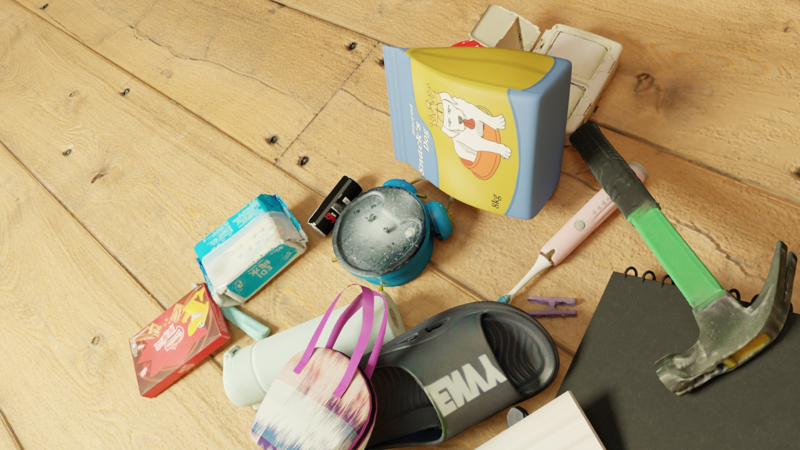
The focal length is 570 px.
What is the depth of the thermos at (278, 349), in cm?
63.7
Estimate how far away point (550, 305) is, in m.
0.589
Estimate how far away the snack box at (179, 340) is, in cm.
73.0
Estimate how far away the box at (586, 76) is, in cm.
68.2
